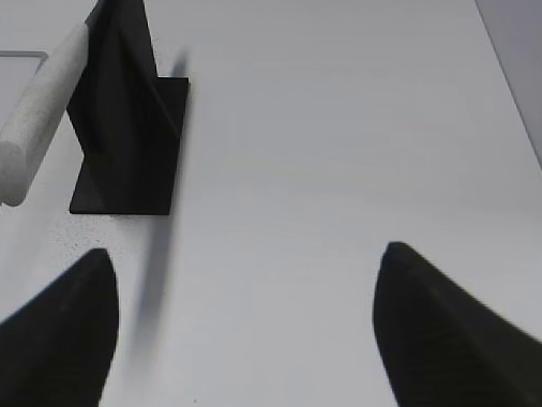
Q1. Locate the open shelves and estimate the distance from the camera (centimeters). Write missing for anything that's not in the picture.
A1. missing

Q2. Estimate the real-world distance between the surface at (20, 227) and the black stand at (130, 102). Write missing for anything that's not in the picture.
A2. 12.8 cm.

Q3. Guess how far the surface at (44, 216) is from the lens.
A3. 40.6 cm.

